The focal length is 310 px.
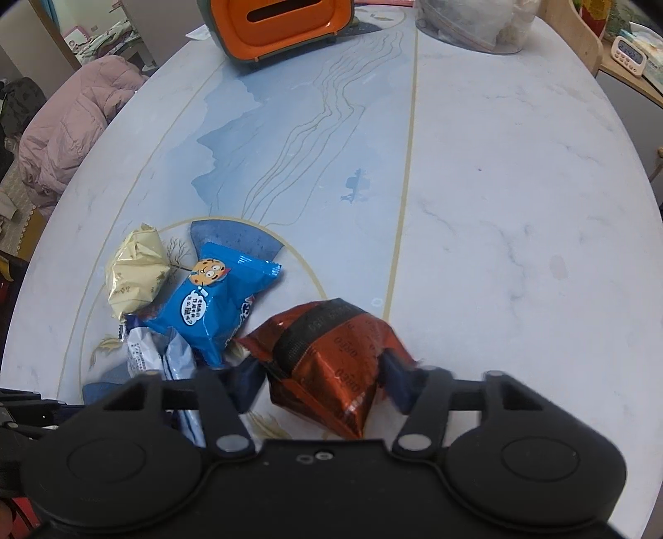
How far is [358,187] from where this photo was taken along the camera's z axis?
243 mm

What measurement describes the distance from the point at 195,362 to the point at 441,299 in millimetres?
165

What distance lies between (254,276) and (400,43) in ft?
1.283

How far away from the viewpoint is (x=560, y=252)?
195 millimetres

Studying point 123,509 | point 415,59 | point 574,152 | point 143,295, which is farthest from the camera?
point 415,59

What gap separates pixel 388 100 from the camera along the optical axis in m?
0.282

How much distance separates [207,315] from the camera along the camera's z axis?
18.0cm

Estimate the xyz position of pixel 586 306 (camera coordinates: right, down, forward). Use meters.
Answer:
(0.202, 0.018, 0.175)

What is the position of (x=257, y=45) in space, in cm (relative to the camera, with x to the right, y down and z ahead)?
(-9.1, -31.1, 31.1)

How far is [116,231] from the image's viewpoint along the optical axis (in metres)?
0.274

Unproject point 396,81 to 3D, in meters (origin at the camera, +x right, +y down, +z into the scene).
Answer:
(0.081, -0.231, 0.294)

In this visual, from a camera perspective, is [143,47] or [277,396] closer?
[277,396]

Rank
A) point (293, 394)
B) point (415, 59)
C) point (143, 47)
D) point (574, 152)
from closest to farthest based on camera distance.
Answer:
point (293, 394) < point (574, 152) < point (415, 59) < point (143, 47)

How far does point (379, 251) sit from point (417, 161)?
9.5cm

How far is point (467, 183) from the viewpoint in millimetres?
230

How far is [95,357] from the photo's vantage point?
0.734 ft

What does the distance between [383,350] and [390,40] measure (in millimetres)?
442

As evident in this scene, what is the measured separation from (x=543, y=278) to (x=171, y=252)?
0.307 meters

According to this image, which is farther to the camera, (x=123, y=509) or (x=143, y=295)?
(x=143, y=295)

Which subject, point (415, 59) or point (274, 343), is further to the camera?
point (415, 59)

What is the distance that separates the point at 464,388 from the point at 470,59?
430 mm

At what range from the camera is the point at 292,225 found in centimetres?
23.9

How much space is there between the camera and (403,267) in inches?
8.34
